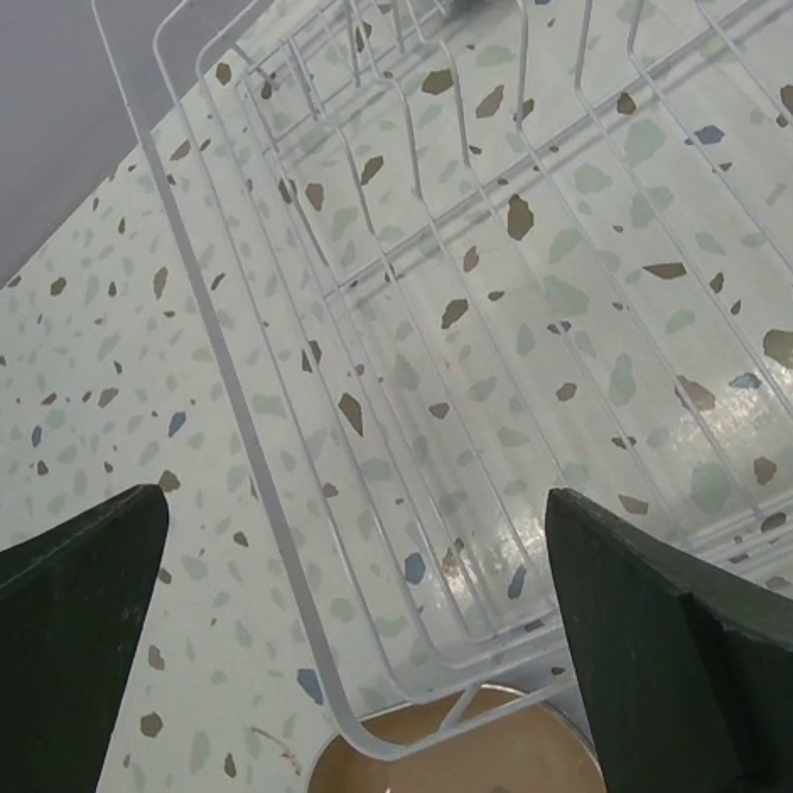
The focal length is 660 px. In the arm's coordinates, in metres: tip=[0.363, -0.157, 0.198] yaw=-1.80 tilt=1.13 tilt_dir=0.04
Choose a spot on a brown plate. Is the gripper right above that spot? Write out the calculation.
Brown plate: pixel (532, 751)
Spot straight below the gripper: (565, 520)
Offset right in the picture ≈ -0.019 m
Offset up in the picture ≈ -0.100 m
Picture right, in the arm's axes = (cos(yaw), sin(yaw)) = (cos(-1.80), sin(-1.80)) = (-0.227, -0.974)
Picture up, in the arm's axes = (-sin(yaw), cos(yaw)) = (0.974, -0.227)
Move = offset right × picture right + offset up × picture up = -0.019 × (-0.227, -0.974) + (-0.100) × (0.974, -0.227) = (-0.093, 0.041) m
New position = tip + move = (0.363, -0.157) + (-0.093, 0.041) = (0.270, -0.116) m
Distance to move = √((-0.093)² + 0.041²) = 0.102 m
Lined up (within 0.02 m)? 0.102 ≥ 0.02, so no
